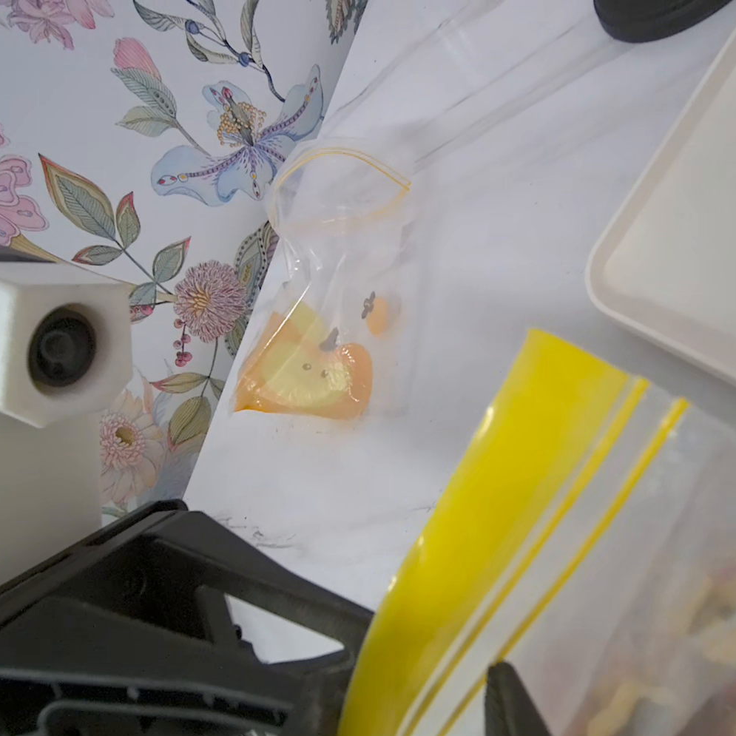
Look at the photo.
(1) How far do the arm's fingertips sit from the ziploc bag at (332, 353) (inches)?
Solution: approximately 12.5 inches
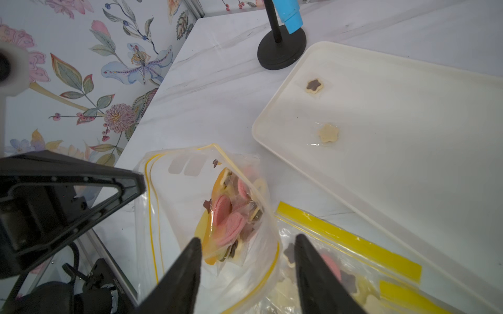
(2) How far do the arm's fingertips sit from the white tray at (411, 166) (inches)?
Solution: approximately 10.2 inches
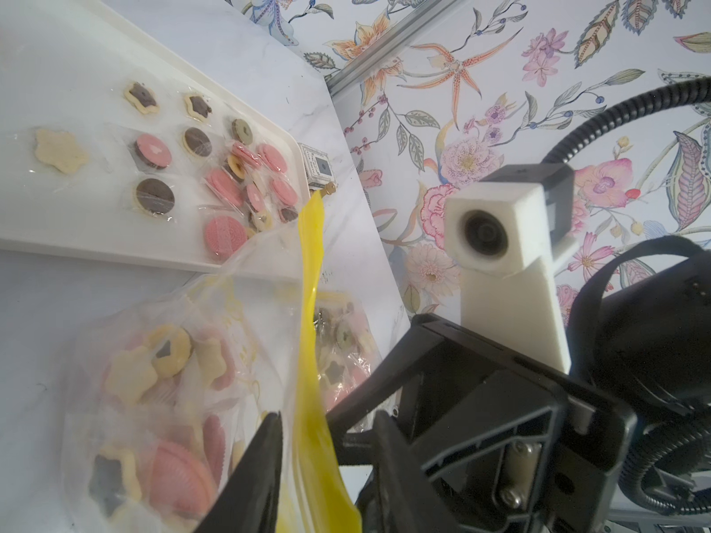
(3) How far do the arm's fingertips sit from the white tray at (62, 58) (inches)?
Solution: approximately 12.9 inches
